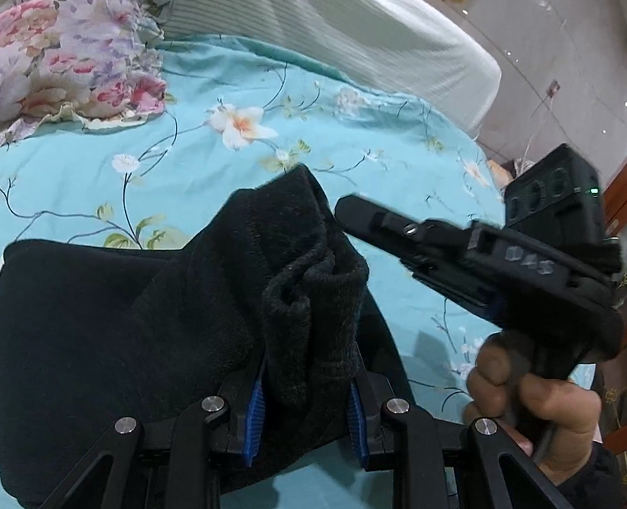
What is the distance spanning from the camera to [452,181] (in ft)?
1.761

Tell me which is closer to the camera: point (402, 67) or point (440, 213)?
point (440, 213)

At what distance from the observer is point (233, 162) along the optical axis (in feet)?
1.085

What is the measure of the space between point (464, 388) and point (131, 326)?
10.78 inches

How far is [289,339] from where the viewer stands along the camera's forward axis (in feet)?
0.249

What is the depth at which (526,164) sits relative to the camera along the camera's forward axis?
1190 millimetres

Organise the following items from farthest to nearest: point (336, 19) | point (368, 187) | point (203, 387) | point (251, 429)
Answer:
point (336, 19) > point (368, 187) > point (203, 387) > point (251, 429)

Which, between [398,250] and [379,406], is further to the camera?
[398,250]

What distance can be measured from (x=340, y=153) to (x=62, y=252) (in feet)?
1.220

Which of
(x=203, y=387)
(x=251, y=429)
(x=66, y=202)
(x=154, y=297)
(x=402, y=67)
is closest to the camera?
(x=251, y=429)

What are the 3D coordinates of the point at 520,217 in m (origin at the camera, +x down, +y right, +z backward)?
(-0.027, 0.138, -0.163)

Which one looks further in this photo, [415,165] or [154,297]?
[415,165]

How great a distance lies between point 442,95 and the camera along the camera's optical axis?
0.648 m

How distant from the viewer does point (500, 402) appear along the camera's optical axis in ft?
0.399

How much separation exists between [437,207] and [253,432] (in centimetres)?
43.4

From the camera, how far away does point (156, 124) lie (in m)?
0.314

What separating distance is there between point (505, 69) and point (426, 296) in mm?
1150

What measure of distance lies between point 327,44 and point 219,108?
26.4 centimetres

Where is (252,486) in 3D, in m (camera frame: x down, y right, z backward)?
(0.145, -0.038, -0.142)

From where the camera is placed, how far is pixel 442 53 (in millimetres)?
566

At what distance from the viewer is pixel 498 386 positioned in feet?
0.419

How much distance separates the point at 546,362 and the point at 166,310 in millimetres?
199

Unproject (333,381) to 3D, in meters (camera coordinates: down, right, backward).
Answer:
(0.038, 0.006, -0.082)
